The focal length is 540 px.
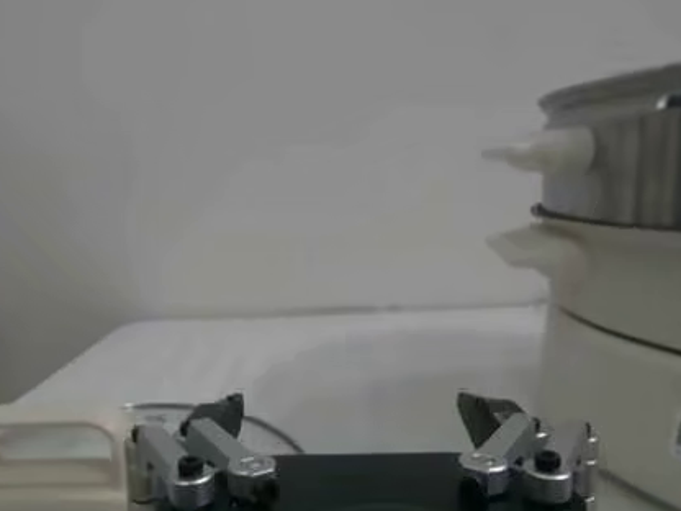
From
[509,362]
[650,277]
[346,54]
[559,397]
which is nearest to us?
[650,277]

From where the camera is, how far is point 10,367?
27.66 inches

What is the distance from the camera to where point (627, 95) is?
0.847 feet

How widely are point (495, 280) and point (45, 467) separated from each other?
555mm

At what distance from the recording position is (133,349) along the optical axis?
0.575 meters

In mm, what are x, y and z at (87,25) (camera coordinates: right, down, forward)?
(-295, -267, 627)

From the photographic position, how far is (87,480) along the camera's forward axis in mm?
260

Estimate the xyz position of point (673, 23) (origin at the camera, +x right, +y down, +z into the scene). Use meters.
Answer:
(0.380, -0.263, 0.639)

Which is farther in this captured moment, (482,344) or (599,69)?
(599,69)

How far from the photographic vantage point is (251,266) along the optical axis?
2.241ft

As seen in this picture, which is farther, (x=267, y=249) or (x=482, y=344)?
(x=267, y=249)

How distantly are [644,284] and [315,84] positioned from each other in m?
0.470

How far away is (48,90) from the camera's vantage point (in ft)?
2.094

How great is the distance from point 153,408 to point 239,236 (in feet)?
0.950

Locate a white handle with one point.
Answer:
(41,451)

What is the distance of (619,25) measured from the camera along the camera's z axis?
0.639m

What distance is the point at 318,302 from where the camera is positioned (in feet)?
2.277

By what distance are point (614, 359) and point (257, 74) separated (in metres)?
0.506
